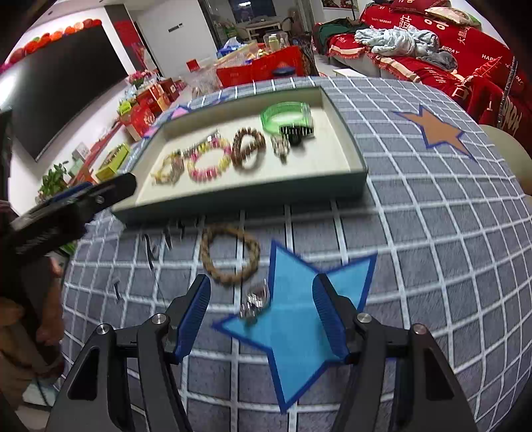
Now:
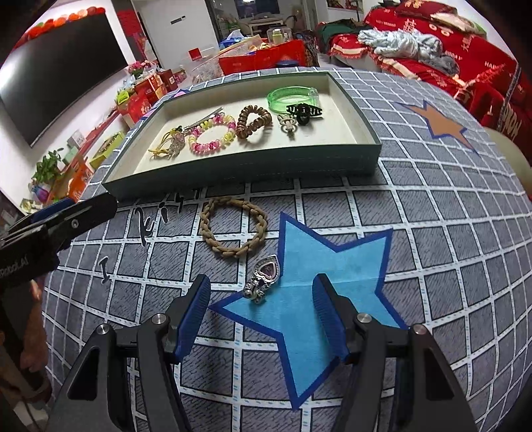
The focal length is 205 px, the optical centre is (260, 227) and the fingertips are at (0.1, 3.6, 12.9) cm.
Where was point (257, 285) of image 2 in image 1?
[250, 307]
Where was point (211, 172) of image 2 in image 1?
[209, 199]
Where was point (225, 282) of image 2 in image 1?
[223, 303]
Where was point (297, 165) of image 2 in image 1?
[287, 191]
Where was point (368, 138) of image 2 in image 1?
[356, 161]
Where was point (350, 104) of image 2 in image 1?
[341, 123]
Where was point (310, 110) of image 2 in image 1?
[302, 130]
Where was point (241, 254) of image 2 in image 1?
[236, 280]
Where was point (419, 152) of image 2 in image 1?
[411, 167]
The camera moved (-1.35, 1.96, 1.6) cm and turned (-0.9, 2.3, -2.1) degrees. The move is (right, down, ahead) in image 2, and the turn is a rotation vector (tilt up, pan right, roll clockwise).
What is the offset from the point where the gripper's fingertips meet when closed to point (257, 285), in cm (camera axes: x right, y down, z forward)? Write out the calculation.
Same point in image 1: (250, 307)
Lens distortion: too large to triangulate
Estimated depth ~ 12.6 cm
Right of the camera = (x - centre x) * depth / focal length = (257 - 260) * 12.6 / 205 = -0.2 cm
Down from the camera = (y - centre y) * depth / focal length = (285 - 227) * 12.6 / 205 = 3.6 cm
Offset = (right, down, depth) - fingertips = (-0.2, 3.6, 12.6) - (0.1, 3.6, 12.9) = (-0.3, 0.0, -0.3) cm
Between the fingers? yes
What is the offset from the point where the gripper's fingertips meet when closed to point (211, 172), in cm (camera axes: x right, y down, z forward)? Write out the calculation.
Same point in image 1: (209, 199)
Lens distortion: too large to triangulate
Estimated depth ~ 17.1 cm
Right of the camera ~ -4.3 cm
Down from the camera ~ -4.8 cm
Offset = (right, down, depth) - fingertips = (-4.3, -4.8, 17.1) - (0.1, 3.6, 12.9) = (-4.4, -8.4, 4.2) cm
Between the fingers? no
